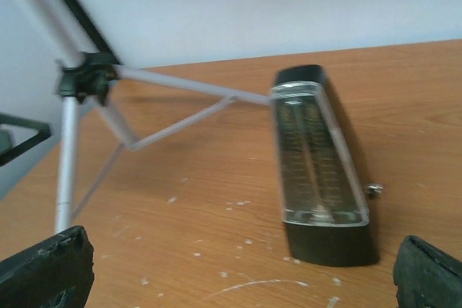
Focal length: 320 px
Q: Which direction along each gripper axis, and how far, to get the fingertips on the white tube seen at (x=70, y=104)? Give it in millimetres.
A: 165 millimeters left / 37 millimeters down / 202 millimeters forward.
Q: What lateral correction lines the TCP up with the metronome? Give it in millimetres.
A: 71 millimeters right.
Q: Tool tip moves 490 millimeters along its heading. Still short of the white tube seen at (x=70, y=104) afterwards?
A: No.
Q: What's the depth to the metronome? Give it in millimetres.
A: ~270 millimeters.
